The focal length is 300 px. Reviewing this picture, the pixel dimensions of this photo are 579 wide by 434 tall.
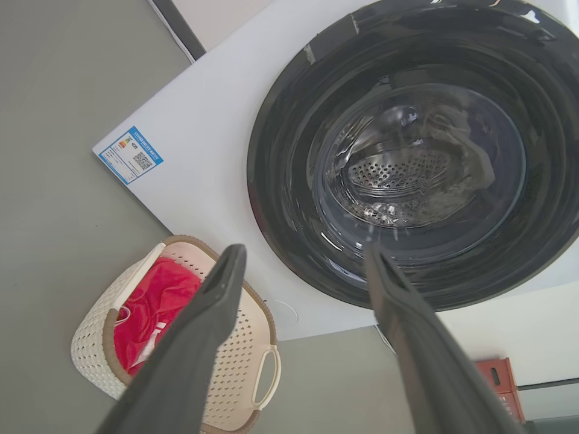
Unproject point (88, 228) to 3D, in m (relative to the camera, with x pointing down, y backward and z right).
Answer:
(0.020, -0.542, -0.357)

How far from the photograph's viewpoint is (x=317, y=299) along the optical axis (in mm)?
684

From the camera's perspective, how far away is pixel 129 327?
0.449 m

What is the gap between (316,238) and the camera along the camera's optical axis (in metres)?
0.565

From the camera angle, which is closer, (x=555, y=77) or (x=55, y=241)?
(x=555, y=77)

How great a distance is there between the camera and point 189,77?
486 millimetres

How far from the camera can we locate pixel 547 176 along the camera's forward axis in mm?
401

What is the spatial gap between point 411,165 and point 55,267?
605 millimetres

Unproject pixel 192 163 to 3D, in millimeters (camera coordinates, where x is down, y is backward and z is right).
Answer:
(-100, -564, -180)

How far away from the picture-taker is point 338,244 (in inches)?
22.68

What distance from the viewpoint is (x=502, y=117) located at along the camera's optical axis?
39.8 cm

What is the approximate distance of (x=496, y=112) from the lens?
39.9cm

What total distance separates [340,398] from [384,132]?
92.9 centimetres

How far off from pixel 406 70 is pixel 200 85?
12.32 inches

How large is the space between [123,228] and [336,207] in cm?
41.6

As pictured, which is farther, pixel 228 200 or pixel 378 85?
pixel 228 200

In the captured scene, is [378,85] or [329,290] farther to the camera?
[329,290]

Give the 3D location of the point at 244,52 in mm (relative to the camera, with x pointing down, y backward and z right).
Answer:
(-242, -446, -66)

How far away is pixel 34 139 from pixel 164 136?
0.212 metres

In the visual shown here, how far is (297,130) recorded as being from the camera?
0.471 m

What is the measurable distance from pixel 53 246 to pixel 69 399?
0.235m
